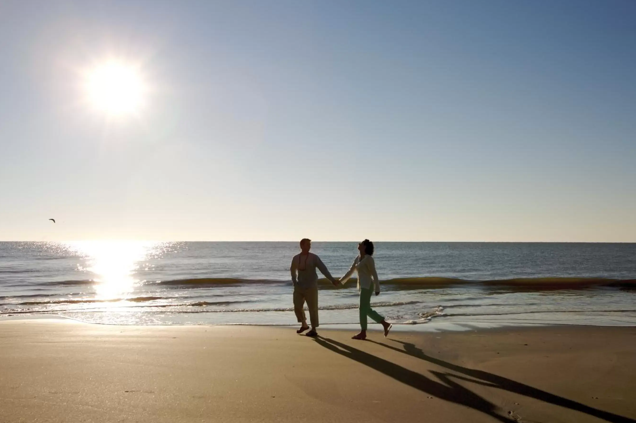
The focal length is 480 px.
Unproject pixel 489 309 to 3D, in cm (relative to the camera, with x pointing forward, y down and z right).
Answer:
(1565, 321, 560)

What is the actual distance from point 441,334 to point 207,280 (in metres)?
22.0

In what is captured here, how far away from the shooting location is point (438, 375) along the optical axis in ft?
20.1

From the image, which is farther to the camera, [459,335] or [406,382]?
[459,335]

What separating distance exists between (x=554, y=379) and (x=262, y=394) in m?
3.70

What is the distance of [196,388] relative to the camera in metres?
5.16

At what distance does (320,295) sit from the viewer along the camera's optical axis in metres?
20.3

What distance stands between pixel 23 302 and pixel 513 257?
6954cm

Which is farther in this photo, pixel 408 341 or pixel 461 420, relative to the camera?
pixel 408 341

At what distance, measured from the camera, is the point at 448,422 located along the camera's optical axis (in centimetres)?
429

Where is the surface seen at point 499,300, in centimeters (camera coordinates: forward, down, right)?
(1864, 347, 705)

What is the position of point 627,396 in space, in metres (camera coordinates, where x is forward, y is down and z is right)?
(5.28, 2.06, 3.42)

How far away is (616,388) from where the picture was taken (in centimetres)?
561

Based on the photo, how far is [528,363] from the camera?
6.94m

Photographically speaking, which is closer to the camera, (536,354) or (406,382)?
(406,382)

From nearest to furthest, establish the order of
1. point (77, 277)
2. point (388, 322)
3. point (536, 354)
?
point (536, 354)
point (388, 322)
point (77, 277)

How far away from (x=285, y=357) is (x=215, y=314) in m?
7.82

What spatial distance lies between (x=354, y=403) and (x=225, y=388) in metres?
1.43

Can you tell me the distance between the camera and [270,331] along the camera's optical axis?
9.80 m

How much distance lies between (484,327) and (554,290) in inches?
548

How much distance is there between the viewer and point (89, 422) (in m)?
4.03

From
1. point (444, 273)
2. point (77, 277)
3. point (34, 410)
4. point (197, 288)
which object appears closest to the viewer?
point (34, 410)

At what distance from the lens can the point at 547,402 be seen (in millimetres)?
4990
